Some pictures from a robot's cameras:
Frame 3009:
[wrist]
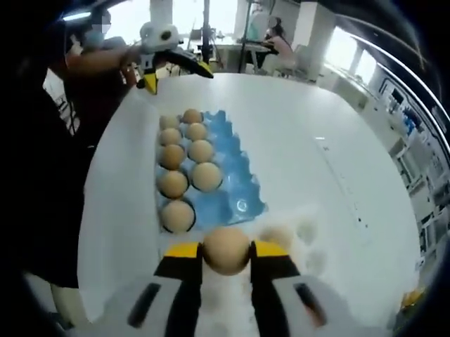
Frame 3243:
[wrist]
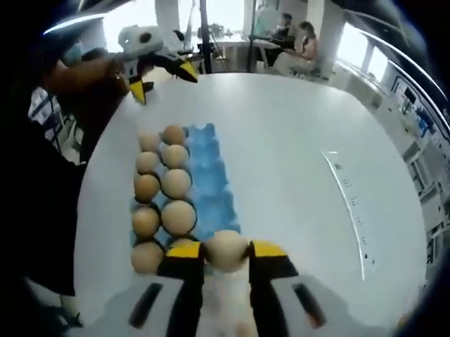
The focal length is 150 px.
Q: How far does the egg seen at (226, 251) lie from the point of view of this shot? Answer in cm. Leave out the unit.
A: 9.2
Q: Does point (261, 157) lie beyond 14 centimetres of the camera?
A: Yes
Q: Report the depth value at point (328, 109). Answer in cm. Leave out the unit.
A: 38.9
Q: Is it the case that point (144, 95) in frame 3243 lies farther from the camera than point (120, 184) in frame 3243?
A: No
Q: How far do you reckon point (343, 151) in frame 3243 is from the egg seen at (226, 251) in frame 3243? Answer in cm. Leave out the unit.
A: 35.9
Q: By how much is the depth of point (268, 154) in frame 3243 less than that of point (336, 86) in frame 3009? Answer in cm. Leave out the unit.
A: 167.8
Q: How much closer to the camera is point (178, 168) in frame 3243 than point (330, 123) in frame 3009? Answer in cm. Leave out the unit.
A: 20.2
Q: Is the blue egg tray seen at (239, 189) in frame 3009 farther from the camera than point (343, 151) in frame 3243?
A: No
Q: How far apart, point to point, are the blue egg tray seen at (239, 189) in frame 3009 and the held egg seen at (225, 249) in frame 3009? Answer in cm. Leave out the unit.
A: 12.3
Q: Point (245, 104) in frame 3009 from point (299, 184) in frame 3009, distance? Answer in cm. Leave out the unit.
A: 26.7
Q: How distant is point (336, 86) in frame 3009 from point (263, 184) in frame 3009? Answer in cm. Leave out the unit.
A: 319.6
